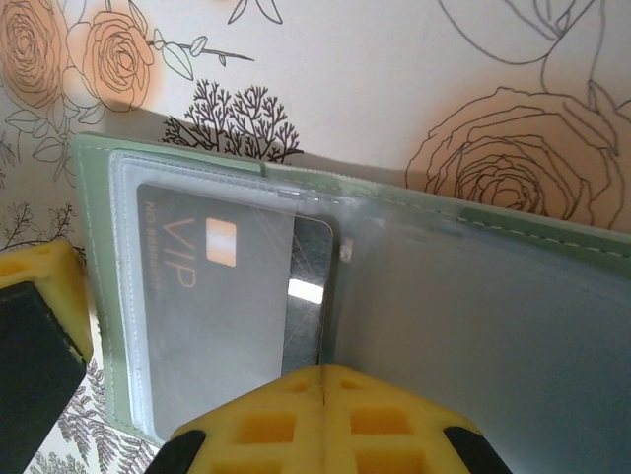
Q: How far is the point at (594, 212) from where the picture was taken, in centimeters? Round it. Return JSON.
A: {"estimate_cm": 7}
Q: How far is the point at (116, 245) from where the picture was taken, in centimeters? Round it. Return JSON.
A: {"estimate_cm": 11}
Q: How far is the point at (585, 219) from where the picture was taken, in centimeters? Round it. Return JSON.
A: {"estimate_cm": 7}
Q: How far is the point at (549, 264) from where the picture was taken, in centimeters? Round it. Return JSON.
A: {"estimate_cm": 7}
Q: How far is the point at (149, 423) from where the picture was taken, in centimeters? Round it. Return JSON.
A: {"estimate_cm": 13}
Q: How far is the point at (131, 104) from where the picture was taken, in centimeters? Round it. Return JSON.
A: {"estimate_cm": 11}
